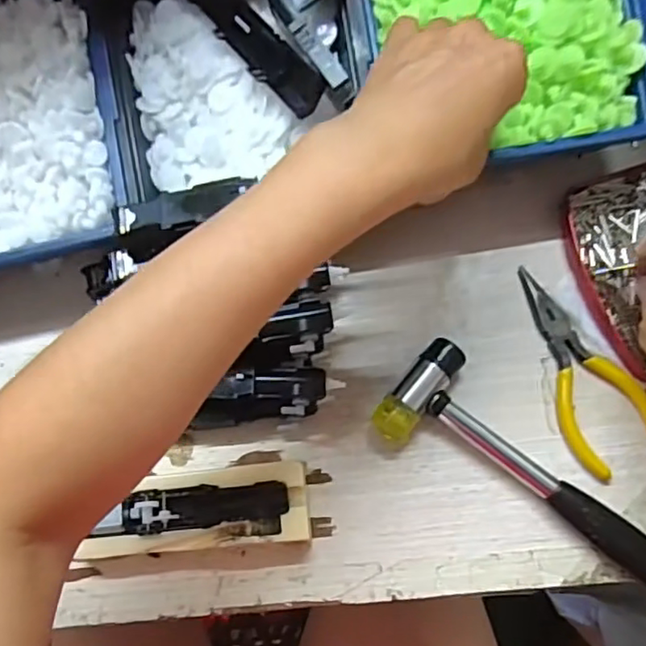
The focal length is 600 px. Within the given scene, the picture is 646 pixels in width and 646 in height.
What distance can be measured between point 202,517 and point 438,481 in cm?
13.8

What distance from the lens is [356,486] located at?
35.1 centimetres

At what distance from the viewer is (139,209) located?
332mm

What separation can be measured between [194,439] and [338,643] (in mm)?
237

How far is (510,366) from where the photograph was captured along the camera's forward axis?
1.221 ft

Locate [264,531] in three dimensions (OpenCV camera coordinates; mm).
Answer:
(-33, 119, 326)

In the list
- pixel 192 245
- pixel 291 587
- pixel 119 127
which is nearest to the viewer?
pixel 192 245

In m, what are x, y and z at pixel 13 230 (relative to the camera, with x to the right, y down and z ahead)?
(-0.183, -0.053, 0.353)

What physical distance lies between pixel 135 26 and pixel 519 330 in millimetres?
296

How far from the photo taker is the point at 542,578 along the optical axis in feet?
1.077

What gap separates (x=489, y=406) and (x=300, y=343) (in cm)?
12.2

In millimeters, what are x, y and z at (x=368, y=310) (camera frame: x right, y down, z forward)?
(27, -5, 388)

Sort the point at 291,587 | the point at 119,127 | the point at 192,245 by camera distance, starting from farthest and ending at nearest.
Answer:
1. the point at 119,127
2. the point at 291,587
3. the point at 192,245

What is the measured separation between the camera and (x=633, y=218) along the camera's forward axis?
390 mm

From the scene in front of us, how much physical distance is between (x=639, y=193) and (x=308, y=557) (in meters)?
0.289

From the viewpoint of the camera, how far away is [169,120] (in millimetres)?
381

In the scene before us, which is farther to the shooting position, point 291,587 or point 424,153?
point 291,587

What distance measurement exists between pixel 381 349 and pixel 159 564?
0.188 m

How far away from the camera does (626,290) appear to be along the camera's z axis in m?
0.380

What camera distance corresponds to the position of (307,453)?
14.08 inches

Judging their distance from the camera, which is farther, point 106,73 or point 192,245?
point 106,73

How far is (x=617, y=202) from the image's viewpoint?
393 millimetres
